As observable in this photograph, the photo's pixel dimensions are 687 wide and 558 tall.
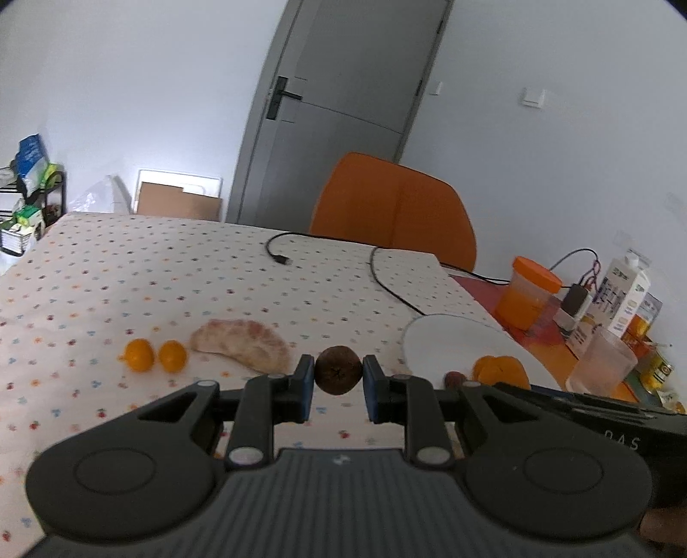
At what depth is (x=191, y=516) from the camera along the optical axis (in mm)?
39

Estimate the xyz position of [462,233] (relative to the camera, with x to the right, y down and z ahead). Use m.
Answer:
(0.337, -0.148, 0.837)

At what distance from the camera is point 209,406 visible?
8.3 centimetres

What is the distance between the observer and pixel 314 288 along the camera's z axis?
40.4 cm

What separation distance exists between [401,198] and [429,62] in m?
1.32

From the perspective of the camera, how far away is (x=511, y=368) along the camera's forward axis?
29.2cm

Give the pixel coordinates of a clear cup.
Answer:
[601,365]

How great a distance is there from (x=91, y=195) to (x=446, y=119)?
1807 millimetres

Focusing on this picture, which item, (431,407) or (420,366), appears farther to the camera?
(420,366)

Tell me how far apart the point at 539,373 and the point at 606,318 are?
0.27 meters

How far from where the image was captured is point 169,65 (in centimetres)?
113.2

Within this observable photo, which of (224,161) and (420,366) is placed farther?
(224,161)

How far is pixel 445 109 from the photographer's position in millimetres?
1413

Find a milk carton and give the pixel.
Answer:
[623,296]

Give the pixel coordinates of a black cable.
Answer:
[401,298]

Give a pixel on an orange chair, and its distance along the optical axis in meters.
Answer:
[395, 210], 0.824 meters

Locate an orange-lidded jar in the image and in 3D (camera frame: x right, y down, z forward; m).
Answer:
[528, 292], at (0.322, 0.009, 0.483)

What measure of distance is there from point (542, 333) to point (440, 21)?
6.219 ft

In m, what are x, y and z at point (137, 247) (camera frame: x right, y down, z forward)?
(-0.270, -0.053, 0.359)

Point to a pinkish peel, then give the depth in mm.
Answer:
[245,346], 260 mm

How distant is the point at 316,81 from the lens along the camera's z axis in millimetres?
1416

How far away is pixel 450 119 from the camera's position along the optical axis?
1.38 meters

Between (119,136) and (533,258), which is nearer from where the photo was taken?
(533,258)
